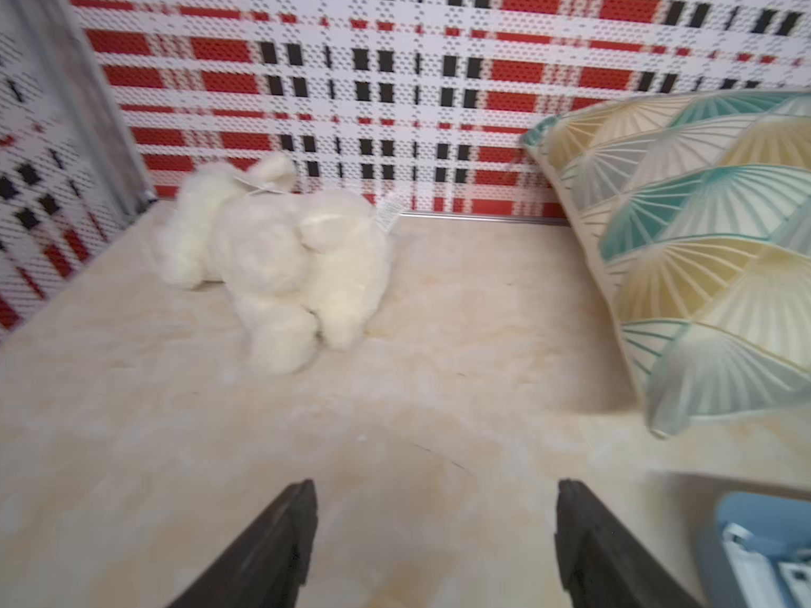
The separation between the fingertips and the shallow slate-blue plastic storage tray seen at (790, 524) measures 10.9 inches.
The approach-axis offset between the TCP and the plush seen at (298, 252) is 7.3 inches.
To reach the plush seen at (298, 252), the hand has to go left.
